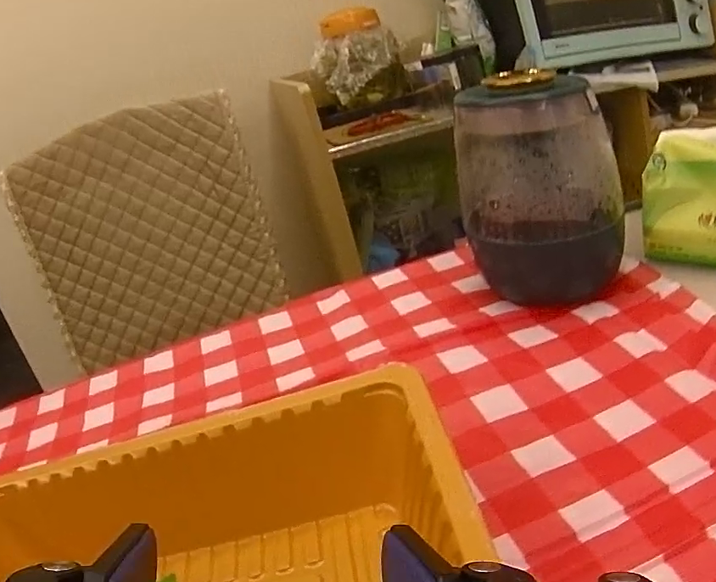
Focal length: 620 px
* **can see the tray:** True
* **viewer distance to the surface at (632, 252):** 52.1 cm
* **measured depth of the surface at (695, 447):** 29.5 cm
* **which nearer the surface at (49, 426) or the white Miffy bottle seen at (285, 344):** Not in frame
